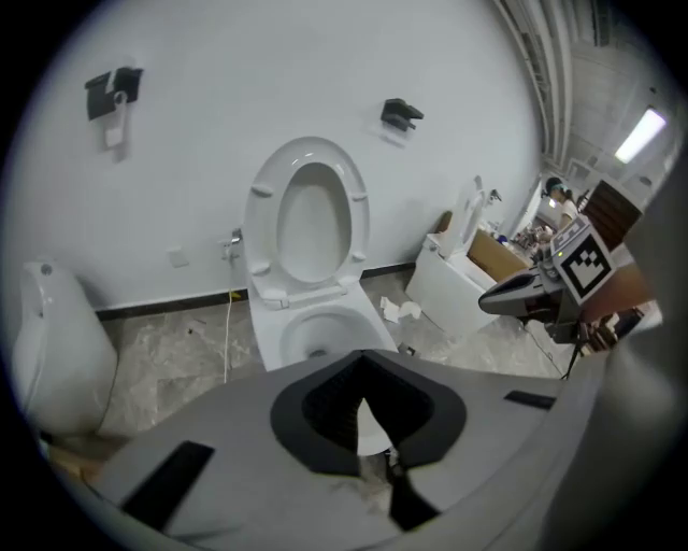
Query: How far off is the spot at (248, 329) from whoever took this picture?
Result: 713 mm.
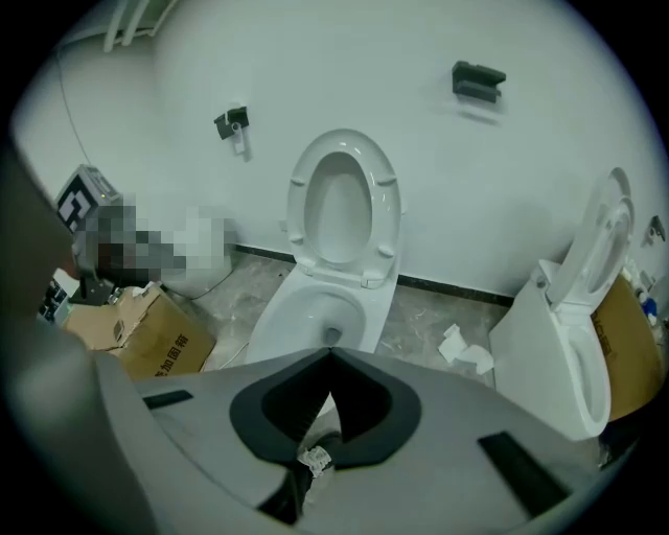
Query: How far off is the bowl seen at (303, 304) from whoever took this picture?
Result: 587 mm.
